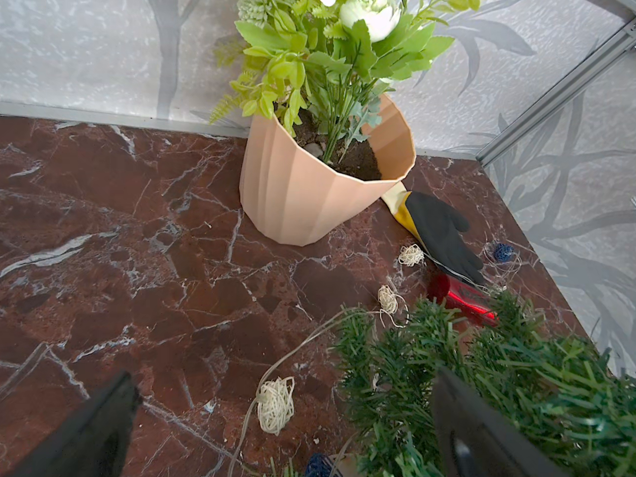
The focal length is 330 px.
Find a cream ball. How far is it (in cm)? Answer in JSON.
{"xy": [274, 405], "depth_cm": 35.0}
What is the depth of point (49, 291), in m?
0.34
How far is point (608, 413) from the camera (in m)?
0.14
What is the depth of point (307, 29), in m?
0.27
